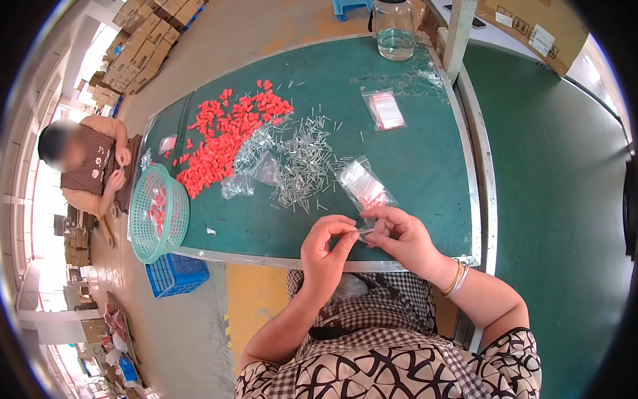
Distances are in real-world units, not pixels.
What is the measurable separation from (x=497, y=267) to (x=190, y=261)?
1757mm

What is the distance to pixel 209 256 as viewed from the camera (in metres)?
0.452

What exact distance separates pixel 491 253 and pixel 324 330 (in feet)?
1.115

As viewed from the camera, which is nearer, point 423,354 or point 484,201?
point 423,354

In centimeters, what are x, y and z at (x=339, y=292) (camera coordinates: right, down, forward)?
(4.6, 21.3, 45.1)

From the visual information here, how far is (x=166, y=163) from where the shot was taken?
1.905 feet

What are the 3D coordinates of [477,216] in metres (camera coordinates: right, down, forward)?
(0.286, 0.028, 0.299)

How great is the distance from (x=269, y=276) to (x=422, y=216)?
1.122 m

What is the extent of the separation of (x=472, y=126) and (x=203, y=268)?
173.4 centimetres

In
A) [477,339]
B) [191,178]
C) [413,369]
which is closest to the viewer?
[413,369]

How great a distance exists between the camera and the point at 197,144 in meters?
0.541

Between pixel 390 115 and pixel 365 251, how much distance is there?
0.841 ft

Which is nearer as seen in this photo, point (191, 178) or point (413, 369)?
point (413, 369)

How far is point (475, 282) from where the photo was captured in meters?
0.237

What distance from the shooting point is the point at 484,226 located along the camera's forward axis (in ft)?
0.959

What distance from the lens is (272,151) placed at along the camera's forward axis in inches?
17.28

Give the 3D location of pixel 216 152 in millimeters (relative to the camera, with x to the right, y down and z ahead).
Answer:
(-259, -120, 479)

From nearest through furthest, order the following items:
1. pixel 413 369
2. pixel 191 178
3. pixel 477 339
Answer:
pixel 413 369, pixel 477 339, pixel 191 178

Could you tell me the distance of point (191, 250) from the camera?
1.543ft

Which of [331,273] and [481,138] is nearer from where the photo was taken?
[331,273]

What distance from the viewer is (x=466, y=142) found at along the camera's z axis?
1.064 feet

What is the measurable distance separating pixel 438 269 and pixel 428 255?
2.8 centimetres

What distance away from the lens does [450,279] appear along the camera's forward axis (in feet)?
0.799
